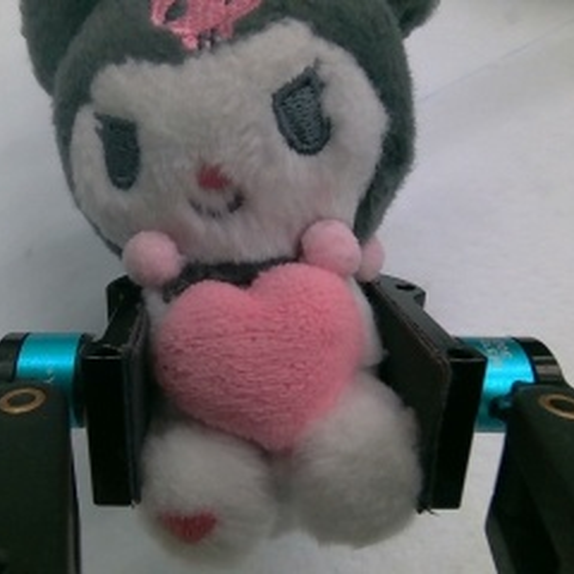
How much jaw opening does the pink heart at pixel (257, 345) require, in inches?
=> A grasp on the pink heart at pixel (257, 345) requires a jaw opening of about 1.0 in.
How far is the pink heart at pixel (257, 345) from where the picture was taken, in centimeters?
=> The pink heart at pixel (257, 345) is at a depth of 6.5 cm.
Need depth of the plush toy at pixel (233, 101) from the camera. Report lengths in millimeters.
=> The distance between the lens and the plush toy at pixel (233, 101) is 62 mm.
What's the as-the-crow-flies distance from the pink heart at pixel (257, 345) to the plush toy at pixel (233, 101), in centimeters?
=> The 3D distance between the pink heart at pixel (257, 345) and the plush toy at pixel (233, 101) comes to 3.0 cm.
